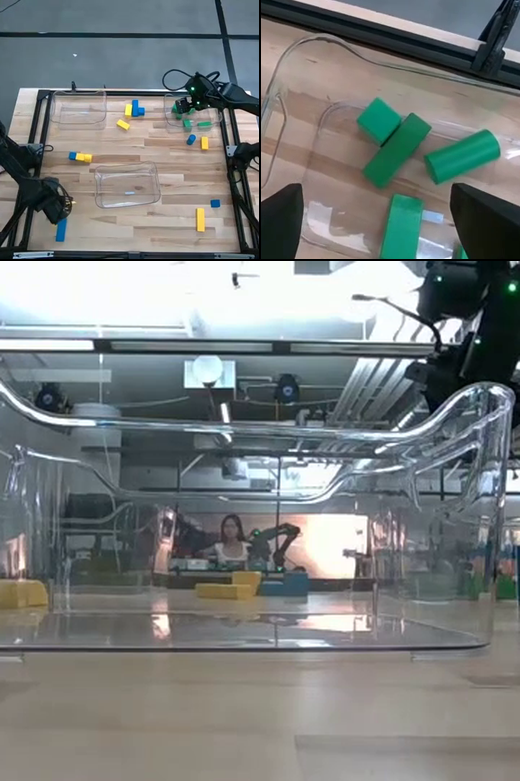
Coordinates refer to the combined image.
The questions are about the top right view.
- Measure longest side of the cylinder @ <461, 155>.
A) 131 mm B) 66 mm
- B
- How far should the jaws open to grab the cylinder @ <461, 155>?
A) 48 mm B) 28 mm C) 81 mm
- B
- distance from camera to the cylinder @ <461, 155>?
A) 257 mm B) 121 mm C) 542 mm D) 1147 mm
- A
